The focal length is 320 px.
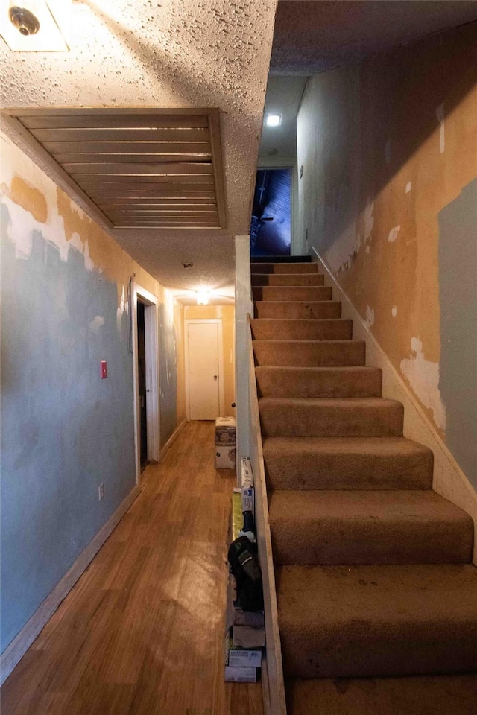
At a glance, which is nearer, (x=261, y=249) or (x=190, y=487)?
(x=190, y=487)

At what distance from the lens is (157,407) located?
4023 millimetres

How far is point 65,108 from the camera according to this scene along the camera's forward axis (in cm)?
118

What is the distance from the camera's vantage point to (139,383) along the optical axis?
4.41 metres

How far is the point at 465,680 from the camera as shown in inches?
42.9

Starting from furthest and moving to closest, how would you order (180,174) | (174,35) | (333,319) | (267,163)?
1. (267,163)
2. (333,319)
3. (180,174)
4. (174,35)

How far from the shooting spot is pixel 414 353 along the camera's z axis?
1753mm

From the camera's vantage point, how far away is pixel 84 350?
2.03 metres

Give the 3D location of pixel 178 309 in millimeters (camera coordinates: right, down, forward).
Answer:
(-1103, -884, 5855)

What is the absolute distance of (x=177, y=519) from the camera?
8.52 feet

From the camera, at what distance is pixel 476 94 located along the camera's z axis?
126 centimetres

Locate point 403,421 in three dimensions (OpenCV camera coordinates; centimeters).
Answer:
(96, 37, 186)

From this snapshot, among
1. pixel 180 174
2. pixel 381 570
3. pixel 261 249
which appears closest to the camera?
pixel 381 570

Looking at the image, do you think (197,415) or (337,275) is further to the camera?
(197,415)

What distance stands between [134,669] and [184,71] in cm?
231

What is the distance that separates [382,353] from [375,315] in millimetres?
295

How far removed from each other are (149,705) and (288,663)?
1.96 feet

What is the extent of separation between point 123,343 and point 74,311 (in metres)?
0.85

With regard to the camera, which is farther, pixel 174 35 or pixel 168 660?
pixel 168 660

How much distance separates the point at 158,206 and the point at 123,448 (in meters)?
1.94

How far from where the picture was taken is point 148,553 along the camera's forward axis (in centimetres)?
215

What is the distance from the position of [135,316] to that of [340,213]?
2.16 m

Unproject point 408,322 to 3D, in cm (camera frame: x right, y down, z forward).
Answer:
(96, -20, 181)
